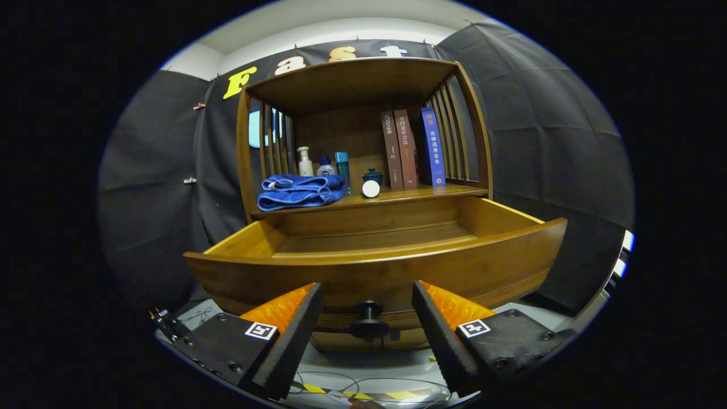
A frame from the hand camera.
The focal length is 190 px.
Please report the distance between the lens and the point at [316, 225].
It's about 470 mm away.
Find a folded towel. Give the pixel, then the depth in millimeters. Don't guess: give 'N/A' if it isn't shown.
[301, 191], 358 mm
